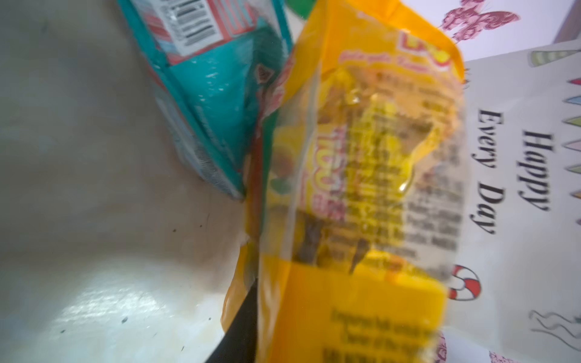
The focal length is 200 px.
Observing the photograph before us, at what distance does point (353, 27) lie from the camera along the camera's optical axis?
0.06 meters

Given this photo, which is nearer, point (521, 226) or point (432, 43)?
point (432, 43)

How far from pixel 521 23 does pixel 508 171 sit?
72.3cm

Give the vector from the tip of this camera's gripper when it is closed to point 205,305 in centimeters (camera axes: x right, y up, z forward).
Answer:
(-6.4, -4.0, 5.4)

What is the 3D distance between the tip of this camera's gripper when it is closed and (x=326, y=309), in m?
0.05

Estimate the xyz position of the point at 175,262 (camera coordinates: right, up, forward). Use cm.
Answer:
(-7.6, -5.4, 13.0)

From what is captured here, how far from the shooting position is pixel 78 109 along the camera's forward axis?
0.300ft

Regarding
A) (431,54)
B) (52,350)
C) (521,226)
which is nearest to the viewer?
(431,54)

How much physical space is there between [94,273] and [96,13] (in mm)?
116

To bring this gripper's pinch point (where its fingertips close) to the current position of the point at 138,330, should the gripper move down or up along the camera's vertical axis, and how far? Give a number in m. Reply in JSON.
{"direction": "down", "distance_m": 0.034}

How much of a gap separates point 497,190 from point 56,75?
24.7 cm

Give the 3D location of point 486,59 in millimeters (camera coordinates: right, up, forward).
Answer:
(160, 88, 168)

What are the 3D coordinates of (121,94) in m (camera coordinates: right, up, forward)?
(-0.088, 0.038, 0.104)

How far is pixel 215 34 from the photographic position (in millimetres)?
78

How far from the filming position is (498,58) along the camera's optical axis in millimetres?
164

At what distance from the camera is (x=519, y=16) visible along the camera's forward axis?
52.9 centimetres

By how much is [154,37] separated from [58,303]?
11.7cm

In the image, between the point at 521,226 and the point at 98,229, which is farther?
the point at 521,226

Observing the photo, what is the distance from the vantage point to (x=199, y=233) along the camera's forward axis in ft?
0.47

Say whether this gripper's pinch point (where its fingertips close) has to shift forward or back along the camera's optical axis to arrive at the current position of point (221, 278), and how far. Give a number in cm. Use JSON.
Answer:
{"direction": "forward", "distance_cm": 6.4}

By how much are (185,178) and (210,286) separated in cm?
7.8

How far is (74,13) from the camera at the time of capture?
8.8cm

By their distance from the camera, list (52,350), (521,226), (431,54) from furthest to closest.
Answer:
(521,226) > (52,350) > (431,54)

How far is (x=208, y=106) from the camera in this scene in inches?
3.15

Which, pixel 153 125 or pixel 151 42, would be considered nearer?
pixel 151 42

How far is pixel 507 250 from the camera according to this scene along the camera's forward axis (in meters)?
0.13

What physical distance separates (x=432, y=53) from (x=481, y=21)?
77.5cm
